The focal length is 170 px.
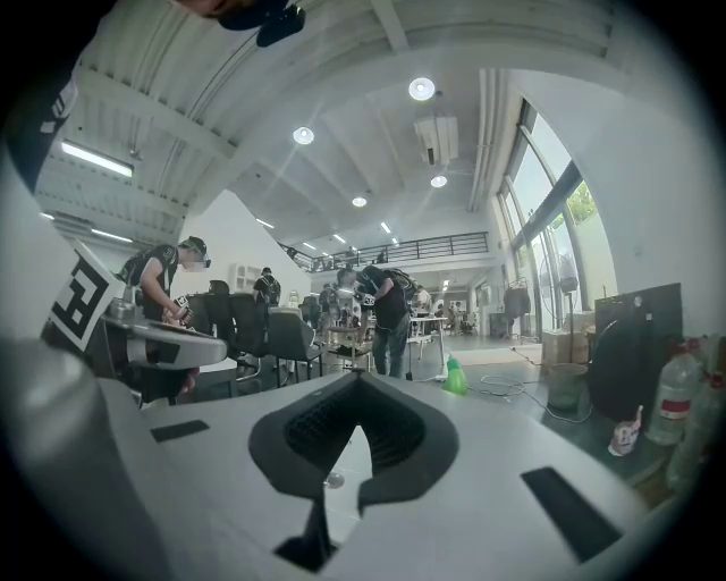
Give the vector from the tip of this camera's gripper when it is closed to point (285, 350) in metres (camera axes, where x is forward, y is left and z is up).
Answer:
(1.275, 0.655, -0.491)

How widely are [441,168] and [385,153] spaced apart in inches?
74.39

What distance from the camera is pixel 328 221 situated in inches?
302.03

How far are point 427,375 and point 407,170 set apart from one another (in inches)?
232.41

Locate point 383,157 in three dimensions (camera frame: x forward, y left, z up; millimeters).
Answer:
(4626, -722, 4123)

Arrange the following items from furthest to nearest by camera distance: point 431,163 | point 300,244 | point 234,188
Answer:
point 300,244 > point 234,188 > point 431,163

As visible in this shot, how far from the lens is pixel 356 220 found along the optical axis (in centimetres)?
743.4

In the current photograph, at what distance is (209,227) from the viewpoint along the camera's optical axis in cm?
292.8

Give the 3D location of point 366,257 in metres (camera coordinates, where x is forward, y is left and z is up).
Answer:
(7.287, -0.252, 1.326)

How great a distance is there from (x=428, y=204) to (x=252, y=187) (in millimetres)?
6943

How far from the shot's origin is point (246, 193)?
5.693m

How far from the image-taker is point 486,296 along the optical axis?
5.263 m

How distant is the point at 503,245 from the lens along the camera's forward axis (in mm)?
4013

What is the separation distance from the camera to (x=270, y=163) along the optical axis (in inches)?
182.12

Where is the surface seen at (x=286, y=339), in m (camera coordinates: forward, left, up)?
(1.374, 0.641, -0.447)

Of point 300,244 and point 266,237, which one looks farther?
point 300,244

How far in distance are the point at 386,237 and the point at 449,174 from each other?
3.432 m

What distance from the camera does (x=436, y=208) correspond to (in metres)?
6.228

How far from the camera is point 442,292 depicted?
20.371 feet

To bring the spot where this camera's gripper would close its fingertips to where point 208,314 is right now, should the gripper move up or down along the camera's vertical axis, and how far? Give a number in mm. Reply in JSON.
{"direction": "down", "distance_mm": 267}

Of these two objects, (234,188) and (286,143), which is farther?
(234,188)

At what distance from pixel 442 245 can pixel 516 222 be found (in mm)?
2669

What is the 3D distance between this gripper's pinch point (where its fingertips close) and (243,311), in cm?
188.8

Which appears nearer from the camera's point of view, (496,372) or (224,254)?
(496,372)

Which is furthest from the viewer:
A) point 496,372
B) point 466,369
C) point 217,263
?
point 217,263

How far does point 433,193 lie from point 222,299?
689.1 cm

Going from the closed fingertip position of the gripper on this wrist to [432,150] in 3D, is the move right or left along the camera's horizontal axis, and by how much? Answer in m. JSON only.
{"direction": "right", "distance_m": 1.764}
